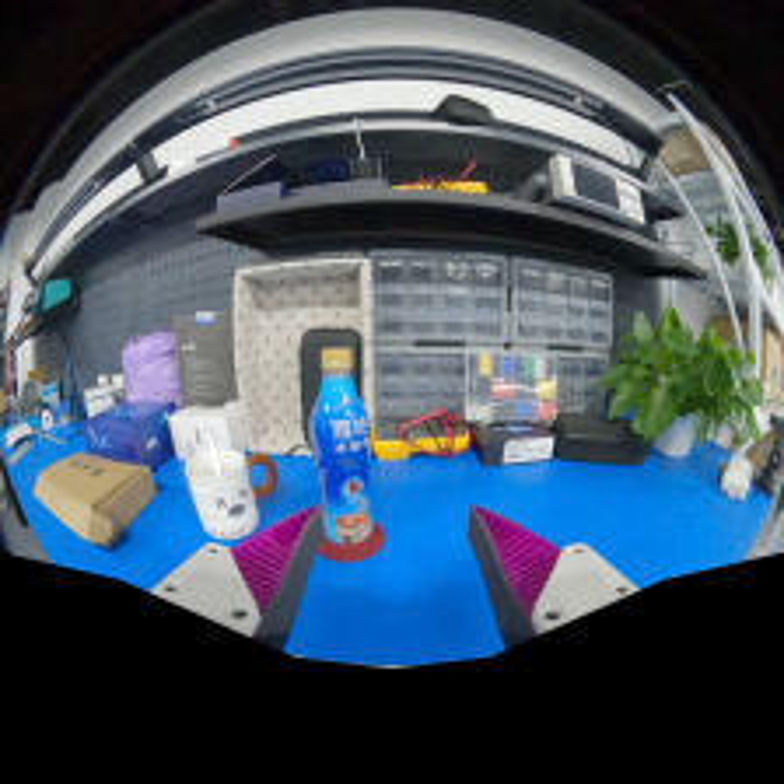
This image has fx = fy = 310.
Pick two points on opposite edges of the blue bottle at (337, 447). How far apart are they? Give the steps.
Actual size ≈ 6.9 cm
Edge pixels: (314, 448), (369, 446)
Size in the image = sqrt((369 - 314)^2 + (448 - 446)^2) = 55 px
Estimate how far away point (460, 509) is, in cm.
48.3
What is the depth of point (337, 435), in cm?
35.0
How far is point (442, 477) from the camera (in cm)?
59.0
